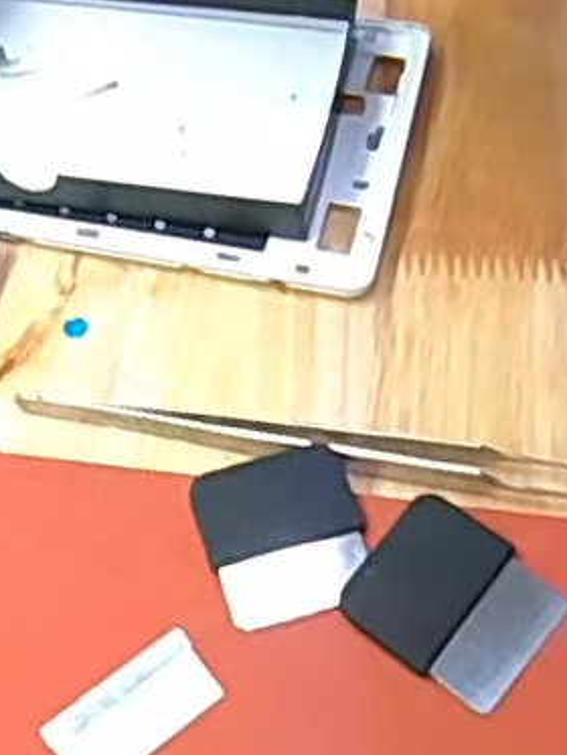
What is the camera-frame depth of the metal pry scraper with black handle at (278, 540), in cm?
30.5
